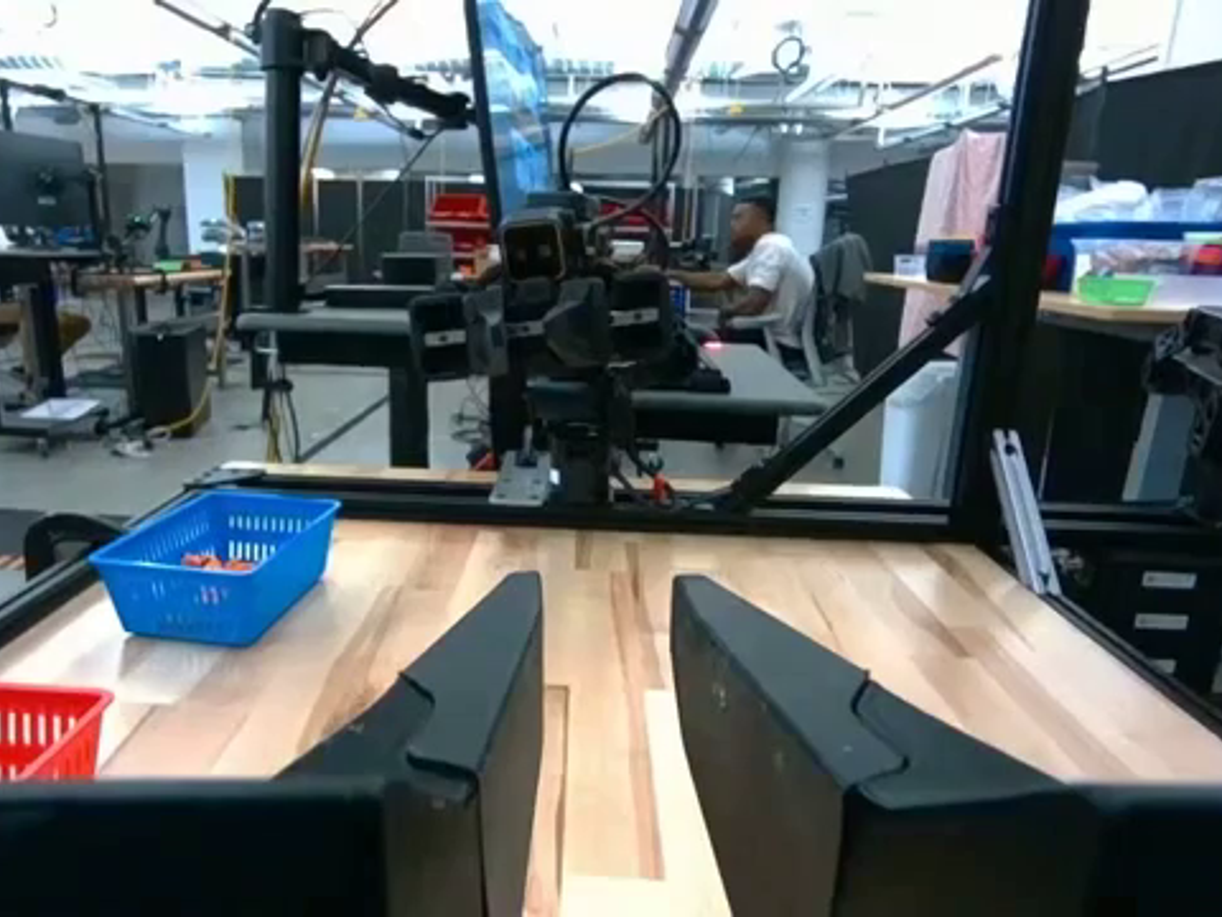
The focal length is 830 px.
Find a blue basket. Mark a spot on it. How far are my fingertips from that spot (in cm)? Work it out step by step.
Where the fingertips would meet: pixel (610, 610), depth: about 11.0 cm
Blue basket: pixel (212, 607), depth: about 51.3 cm
Ahead = object depth - fingertip depth = 51.3 - 11.0 = 40.3 cm
Right of the fingertips: about -21.1 cm
Down from the fingertips: about 6.9 cm
Total distance = sqrt(ahead^2 + right^2 + down^2) = sqrt(40.3^2 + (-21.1)^2 + 6.9^2) = 46.0 cm
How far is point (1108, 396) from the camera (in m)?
2.846
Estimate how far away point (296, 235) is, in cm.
114.1
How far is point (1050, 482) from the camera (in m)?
3.225
